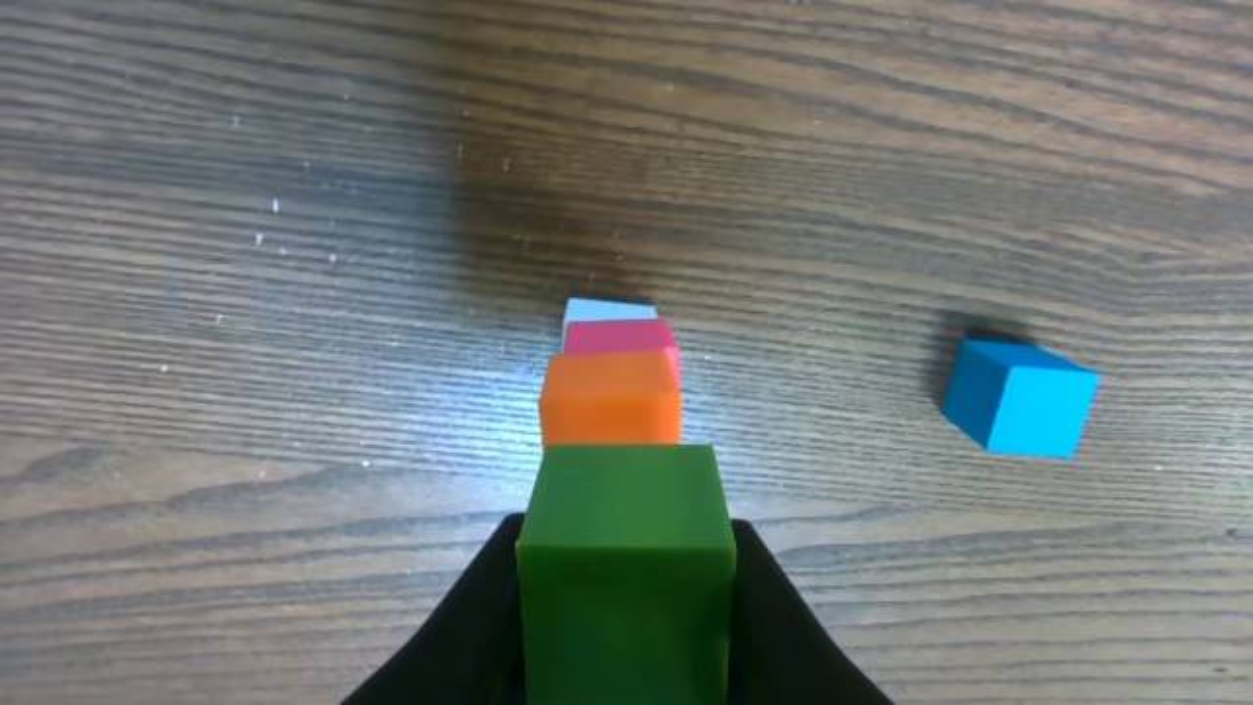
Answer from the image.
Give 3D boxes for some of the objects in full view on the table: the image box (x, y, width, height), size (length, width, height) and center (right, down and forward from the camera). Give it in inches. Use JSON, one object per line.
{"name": "blue cube", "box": [944, 341, 156, 117], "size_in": [1.2, 1.1, 1.0], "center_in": [4.5, 0.5, 7.5]}

